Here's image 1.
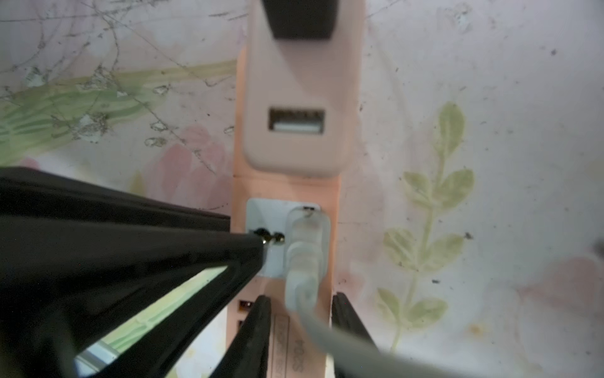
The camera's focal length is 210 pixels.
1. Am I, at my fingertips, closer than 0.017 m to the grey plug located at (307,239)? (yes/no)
no
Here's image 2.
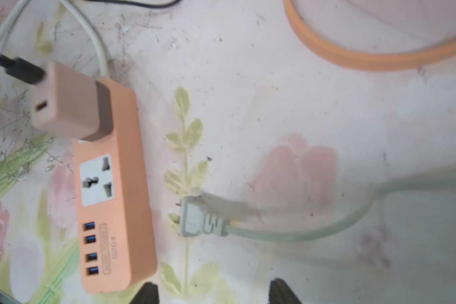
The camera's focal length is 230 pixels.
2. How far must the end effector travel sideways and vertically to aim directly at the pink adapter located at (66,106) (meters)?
left by 0.096 / up by 0.053
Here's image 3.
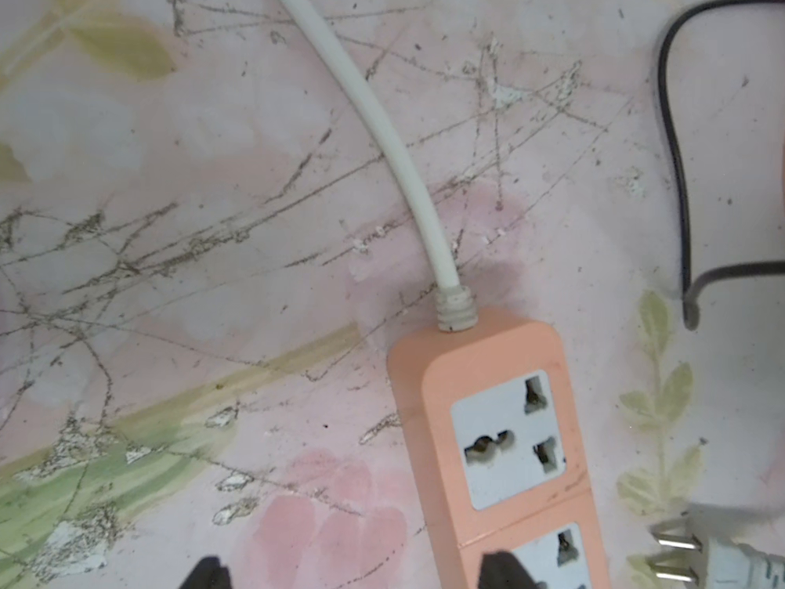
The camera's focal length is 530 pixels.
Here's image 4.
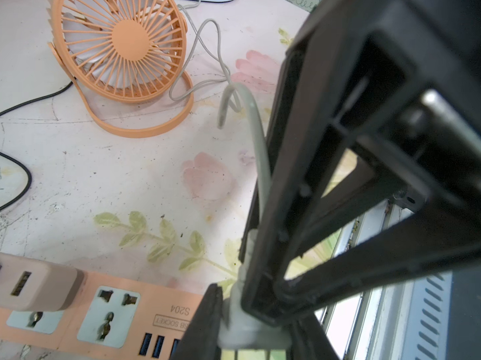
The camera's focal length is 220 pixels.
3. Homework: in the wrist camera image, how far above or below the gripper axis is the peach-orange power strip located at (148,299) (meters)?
down by 0.081
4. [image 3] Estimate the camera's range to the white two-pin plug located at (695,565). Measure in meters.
0.211
